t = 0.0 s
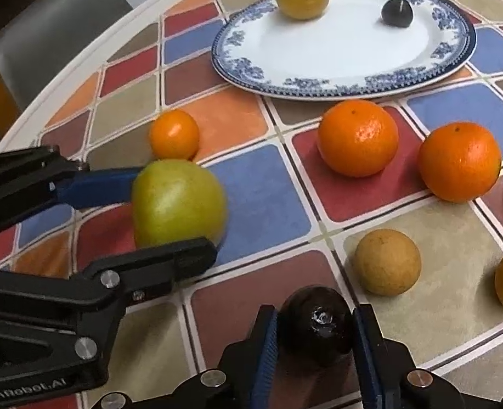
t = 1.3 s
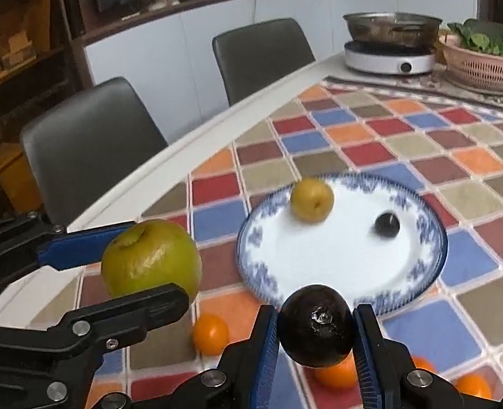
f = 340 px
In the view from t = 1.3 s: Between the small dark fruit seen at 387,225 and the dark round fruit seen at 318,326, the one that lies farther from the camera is the small dark fruit.
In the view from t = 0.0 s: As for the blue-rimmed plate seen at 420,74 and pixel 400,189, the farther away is the blue-rimmed plate seen at 420,74.
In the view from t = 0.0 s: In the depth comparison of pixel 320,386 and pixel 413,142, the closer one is pixel 320,386.
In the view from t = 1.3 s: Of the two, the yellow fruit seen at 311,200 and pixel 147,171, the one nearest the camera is the yellow fruit seen at 311,200.
